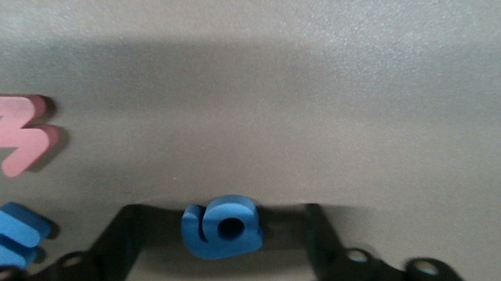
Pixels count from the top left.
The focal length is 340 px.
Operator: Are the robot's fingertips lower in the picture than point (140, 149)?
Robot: yes
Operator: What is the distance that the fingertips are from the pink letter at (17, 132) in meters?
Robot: 0.097 meters
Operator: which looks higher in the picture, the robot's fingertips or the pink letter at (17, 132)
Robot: the pink letter at (17, 132)
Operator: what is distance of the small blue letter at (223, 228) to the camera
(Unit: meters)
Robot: 0.145 meters
